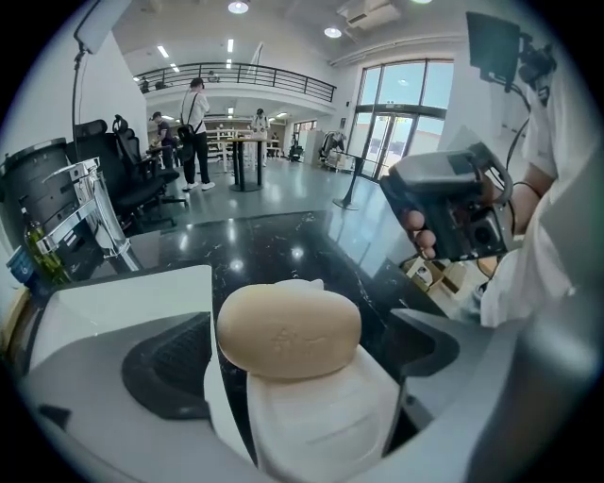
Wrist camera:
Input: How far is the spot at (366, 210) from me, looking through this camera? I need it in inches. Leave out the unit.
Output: 88.6
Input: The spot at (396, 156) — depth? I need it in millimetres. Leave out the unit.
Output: 3517
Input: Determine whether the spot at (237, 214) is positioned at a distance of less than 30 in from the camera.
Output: No
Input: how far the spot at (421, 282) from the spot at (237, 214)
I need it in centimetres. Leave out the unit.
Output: 208.0
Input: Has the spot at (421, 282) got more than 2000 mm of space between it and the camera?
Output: No
